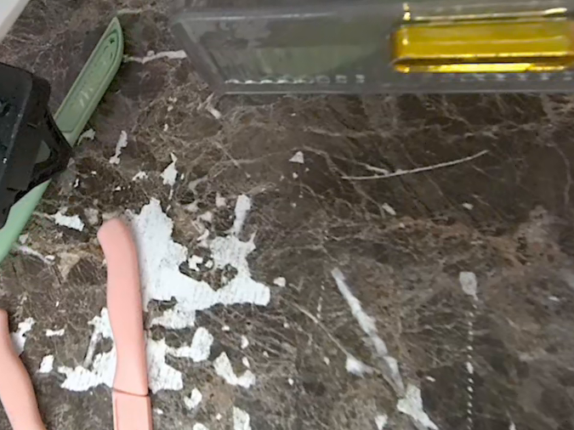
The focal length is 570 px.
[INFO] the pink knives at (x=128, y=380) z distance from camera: 291 millimetres.
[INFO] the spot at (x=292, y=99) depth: 324 millimetres.
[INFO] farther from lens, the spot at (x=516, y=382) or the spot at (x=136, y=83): The spot at (x=136, y=83).
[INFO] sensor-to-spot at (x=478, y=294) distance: 291 millimetres.
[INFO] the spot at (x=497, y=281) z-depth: 291 millimetres.
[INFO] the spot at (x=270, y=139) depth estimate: 319 millimetres.
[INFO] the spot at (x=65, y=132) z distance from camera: 319 millimetres.
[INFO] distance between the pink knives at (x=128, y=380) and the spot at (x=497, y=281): 179 millimetres.
